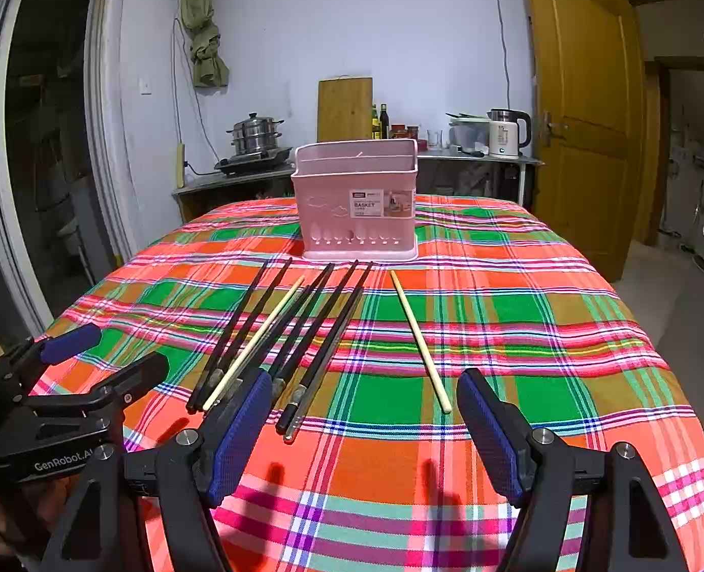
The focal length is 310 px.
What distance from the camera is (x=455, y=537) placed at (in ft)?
0.347

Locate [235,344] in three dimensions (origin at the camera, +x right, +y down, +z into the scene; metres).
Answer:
(-0.101, 0.050, 0.255)

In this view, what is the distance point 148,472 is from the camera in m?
0.061

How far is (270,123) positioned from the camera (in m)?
1.420

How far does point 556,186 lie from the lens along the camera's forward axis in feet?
4.311

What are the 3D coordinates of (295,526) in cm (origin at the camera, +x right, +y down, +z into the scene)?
(-2.9, 11.9, 12.0)

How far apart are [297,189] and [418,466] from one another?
0.313 meters

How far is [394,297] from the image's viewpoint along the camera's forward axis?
0.987ft

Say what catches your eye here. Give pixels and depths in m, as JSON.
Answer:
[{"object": "kettle", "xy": [508, 133], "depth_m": 1.161}, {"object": "pink utensil basket", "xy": [356, 201], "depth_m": 0.349}, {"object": "plaid-covered table", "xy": [541, 338], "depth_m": 0.223}]

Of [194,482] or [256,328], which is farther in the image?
[256,328]

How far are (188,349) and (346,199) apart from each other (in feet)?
0.761

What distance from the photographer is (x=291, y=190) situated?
1.440 m

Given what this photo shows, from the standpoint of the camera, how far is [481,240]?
408mm

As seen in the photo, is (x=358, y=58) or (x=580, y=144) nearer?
(x=580, y=144)

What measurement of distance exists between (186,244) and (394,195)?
0.376 m

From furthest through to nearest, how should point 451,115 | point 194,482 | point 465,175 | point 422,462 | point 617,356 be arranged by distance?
point 465,175
point 451,115
point 617,356
point 422,462
point 194,482

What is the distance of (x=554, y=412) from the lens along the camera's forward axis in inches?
6.24

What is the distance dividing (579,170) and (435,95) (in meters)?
0.905
